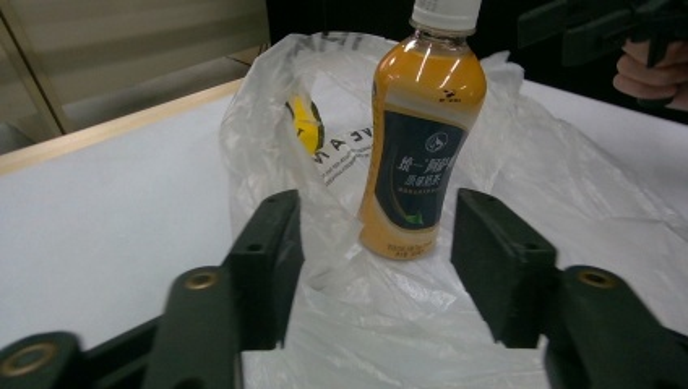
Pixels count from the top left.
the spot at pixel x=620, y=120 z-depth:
453 millimetres
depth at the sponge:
not in view
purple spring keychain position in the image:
not in frame
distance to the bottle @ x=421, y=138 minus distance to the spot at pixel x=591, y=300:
127 millimetres
